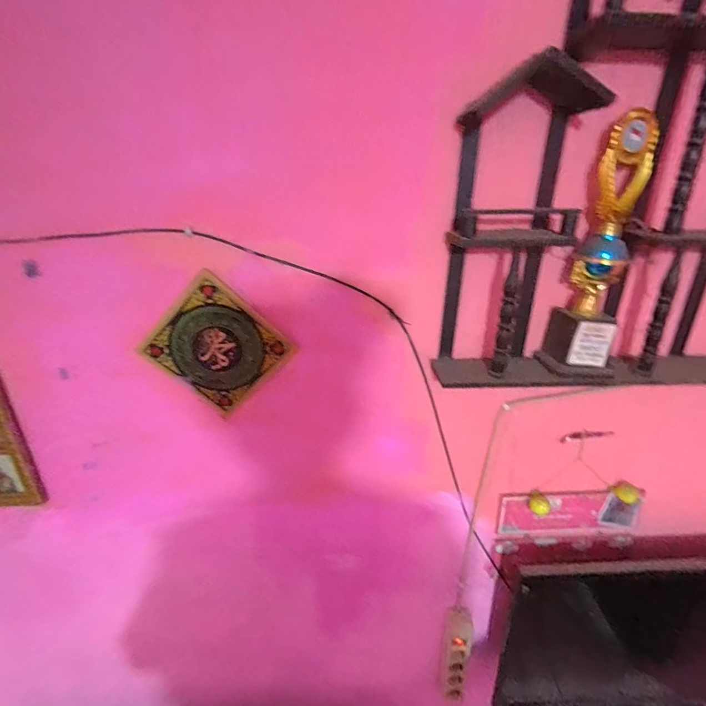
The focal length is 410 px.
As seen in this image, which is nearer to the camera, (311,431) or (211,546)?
(311,431)

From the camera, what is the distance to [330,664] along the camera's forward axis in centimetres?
114.5

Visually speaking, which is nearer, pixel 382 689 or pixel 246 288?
pixel 246 288

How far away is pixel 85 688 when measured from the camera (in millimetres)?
1143

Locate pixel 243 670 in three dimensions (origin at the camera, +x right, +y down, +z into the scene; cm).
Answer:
(-30.3, 88.1, 114.1)

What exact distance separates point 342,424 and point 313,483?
19.7 cm

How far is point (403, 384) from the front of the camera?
784 mm

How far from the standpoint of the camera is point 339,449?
0.903 metres

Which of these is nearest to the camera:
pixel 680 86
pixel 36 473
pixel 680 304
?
pixel 680 86

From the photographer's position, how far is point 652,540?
916mm

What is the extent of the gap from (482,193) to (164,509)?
93.1 cm

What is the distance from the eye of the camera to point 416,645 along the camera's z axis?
1.077 metres

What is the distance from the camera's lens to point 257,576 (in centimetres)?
107.2

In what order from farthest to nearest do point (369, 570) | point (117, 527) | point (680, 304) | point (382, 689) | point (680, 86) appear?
1. point (382, 689)
2. point (369, 570)
3. point (117, 527)
4. point (680, 304)
5. point (680, 86)

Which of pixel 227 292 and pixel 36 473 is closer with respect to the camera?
pixel 227 292

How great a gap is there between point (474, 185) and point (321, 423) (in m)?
0.532

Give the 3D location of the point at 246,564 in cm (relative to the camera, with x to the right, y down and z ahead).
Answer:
(-27.6, 54.9, 106.6)

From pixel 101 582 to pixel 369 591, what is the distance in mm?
669

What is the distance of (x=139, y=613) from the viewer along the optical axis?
3.491 feet

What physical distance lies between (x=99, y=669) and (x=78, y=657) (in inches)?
2.54

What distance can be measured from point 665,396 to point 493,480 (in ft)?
1.213

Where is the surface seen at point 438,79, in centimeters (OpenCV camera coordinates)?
(12.5, -40.1, 60.2)

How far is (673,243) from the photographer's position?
23.73 inches
